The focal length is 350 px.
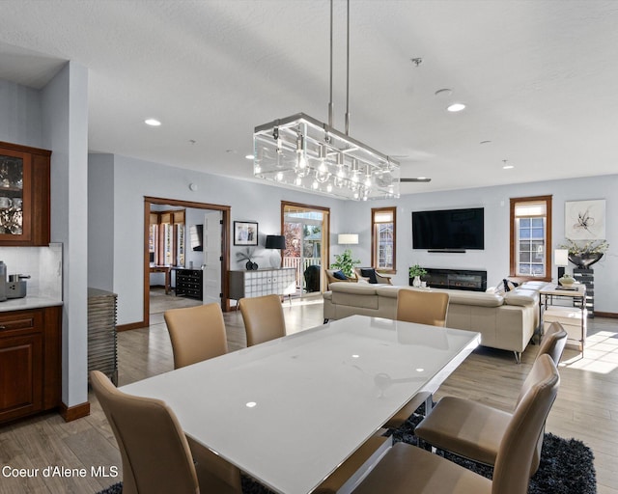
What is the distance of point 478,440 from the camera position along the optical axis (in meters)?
1.54

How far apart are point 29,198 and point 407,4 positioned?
10.1 ft

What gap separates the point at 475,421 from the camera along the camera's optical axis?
1.70 m

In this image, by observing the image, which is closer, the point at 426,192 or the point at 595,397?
the point at 595,397

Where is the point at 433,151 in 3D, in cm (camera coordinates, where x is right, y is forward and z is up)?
(174, 495, 134)

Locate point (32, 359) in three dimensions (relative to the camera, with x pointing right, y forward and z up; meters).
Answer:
(-2.05, 2.61, -0.84)

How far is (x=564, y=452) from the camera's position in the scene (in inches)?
86.8

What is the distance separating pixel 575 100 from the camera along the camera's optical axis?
125 inches

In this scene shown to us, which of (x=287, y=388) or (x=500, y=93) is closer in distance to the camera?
(x=287, y=388)

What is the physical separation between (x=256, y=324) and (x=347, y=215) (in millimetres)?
7739

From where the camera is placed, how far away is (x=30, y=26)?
2188 millimetres

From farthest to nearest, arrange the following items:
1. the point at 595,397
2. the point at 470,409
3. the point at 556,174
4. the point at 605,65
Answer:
the point at 556,174 > the point at 595,397 > the point at 605,65 > the point at 470,409

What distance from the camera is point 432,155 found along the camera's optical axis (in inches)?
203

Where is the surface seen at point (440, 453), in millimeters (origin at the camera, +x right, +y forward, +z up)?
(823, 2197, -1294)

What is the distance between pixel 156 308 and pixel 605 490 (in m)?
7.31

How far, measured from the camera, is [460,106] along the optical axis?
10.9 ft

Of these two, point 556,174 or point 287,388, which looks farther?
point 556,174

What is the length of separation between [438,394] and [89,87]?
4.04 m

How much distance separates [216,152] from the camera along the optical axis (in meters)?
5.09

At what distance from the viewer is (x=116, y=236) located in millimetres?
5309

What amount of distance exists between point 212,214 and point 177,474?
6.59 m

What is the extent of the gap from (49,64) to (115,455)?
9.27 ft

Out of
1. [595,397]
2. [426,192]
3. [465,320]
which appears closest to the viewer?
[595,397]
